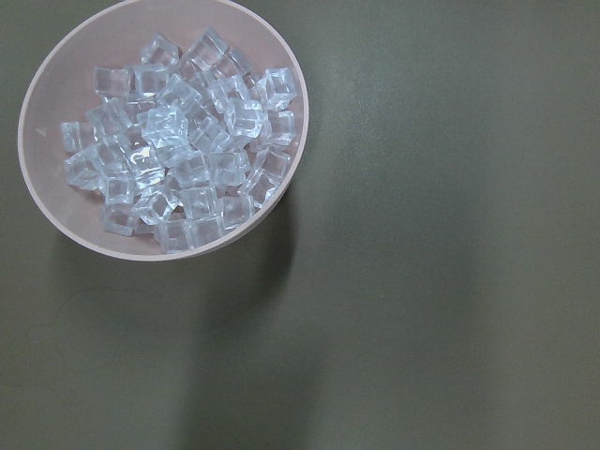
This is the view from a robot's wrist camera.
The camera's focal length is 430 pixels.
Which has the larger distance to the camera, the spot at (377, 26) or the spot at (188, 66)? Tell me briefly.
It would be the spot at (377, 26).
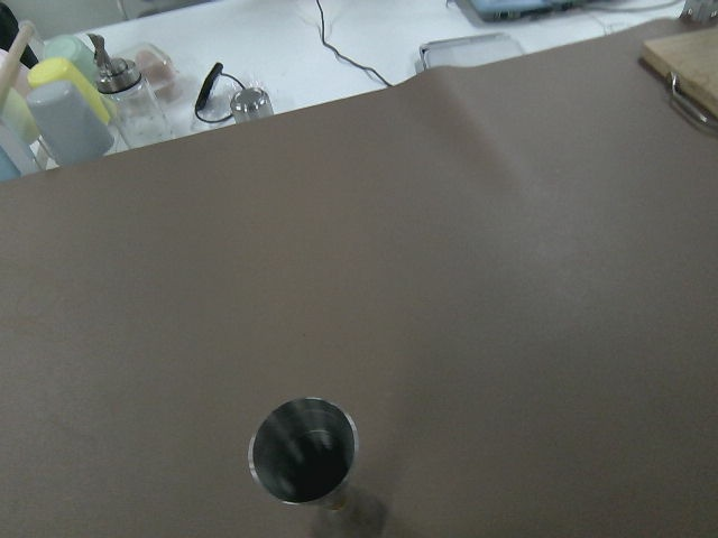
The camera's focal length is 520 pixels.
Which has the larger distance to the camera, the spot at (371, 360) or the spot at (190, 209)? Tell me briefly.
It would be the spot at (190, 209).
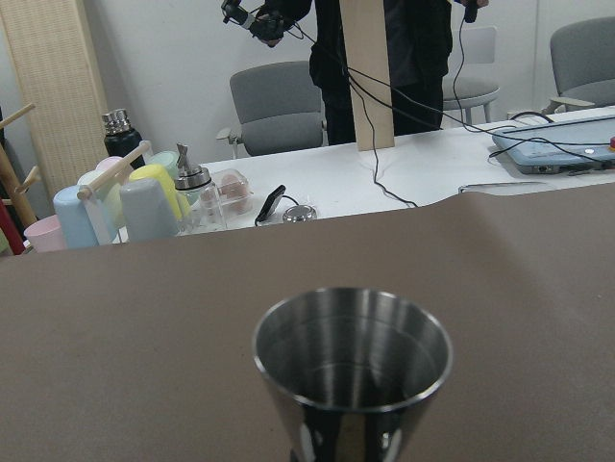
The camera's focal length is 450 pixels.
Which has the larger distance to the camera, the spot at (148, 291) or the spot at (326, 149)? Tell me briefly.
It would be the spot at (326, 149).
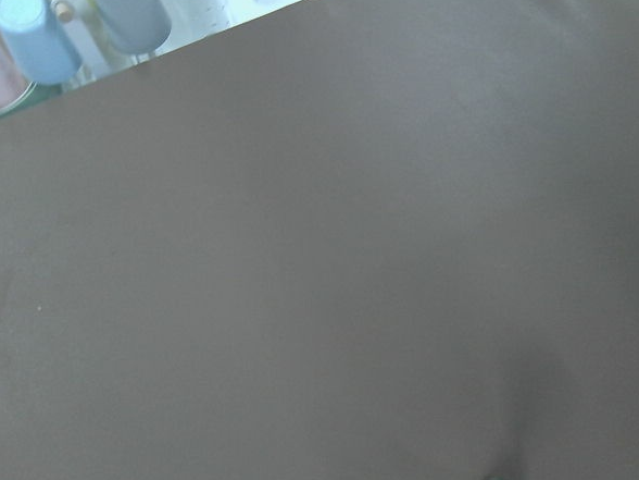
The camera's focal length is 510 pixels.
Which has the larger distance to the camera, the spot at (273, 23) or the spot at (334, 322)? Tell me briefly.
It would be the spot at (273, 23).
